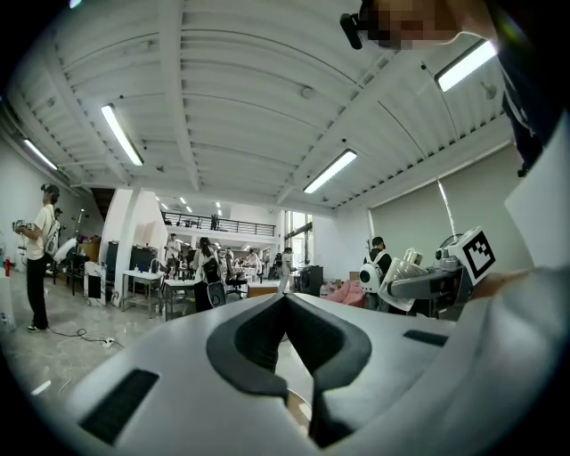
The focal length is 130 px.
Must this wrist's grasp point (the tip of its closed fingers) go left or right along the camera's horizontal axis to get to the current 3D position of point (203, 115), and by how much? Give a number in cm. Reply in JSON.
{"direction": "left", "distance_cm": 104.1}

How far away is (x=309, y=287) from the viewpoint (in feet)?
12.454

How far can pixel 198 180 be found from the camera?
8.316 ft

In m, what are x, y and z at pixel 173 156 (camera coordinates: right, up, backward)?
(-2.019, 1.305, -1.871)

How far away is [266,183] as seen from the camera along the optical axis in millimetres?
2912

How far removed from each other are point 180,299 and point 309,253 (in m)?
4.259

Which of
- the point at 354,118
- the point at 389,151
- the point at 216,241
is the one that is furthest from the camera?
the point at 216,241

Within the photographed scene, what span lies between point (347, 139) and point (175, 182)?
359.7 cm

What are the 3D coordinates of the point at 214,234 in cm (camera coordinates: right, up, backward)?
(-270.3, -28.0, -487.7)

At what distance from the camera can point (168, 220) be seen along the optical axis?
4.911 meters

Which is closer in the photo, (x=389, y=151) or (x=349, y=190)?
(x=389, y=151)

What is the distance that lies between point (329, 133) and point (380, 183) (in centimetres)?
201.4

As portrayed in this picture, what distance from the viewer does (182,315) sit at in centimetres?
181.1

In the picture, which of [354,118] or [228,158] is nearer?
[354,118]

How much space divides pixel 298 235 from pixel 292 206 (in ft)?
5.945

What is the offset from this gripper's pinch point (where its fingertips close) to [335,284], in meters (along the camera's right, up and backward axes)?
(1.427, -1.539, -3.329)

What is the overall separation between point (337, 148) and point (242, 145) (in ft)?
4.891

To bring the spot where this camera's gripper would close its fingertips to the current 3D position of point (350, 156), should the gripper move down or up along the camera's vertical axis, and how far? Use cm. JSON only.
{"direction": "up", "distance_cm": 100.9}

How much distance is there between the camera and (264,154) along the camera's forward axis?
2074 mm

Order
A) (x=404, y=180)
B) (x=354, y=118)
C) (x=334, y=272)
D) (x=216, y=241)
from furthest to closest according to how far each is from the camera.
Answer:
1. (x=216, y=241)
2. (x=334, y=272)
3. (x=404, y=180)
4. (x=354, y=118)

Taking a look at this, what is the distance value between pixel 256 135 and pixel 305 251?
4.227m

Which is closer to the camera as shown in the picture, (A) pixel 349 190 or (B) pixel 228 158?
(B) pixel 228 158

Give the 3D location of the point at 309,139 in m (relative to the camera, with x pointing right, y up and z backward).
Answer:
(0.378, 1.299, -1.750)

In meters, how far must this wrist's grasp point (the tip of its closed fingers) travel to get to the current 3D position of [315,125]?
2.036

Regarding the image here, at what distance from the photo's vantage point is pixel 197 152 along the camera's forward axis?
1.898 metres

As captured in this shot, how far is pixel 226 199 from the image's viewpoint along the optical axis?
3037 mm

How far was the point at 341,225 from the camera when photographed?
3910mm
